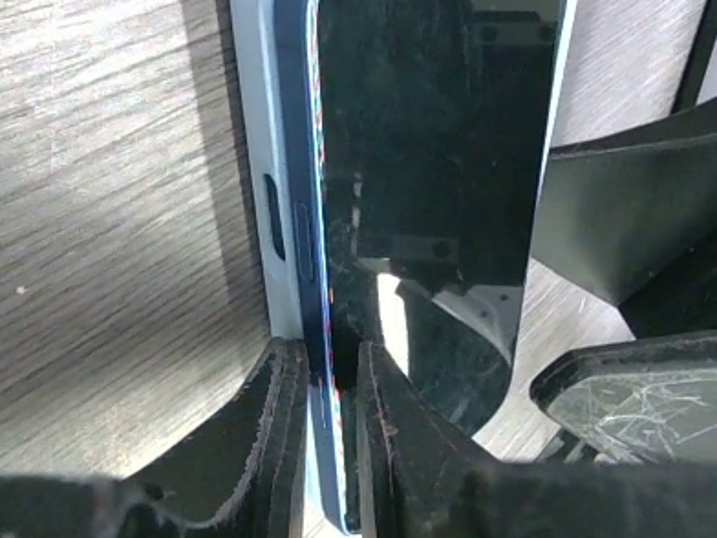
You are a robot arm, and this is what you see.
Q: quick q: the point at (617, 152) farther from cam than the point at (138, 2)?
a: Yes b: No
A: a
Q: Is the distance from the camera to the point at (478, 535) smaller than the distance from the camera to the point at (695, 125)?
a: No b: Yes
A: b
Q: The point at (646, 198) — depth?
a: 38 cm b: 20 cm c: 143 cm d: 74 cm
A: b
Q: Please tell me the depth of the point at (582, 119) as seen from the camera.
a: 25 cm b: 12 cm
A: a
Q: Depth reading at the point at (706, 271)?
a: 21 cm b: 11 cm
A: a
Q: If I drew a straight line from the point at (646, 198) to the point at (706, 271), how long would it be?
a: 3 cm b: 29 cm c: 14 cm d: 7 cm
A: a
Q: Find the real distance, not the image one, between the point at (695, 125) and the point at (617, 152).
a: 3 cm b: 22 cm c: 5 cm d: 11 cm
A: a
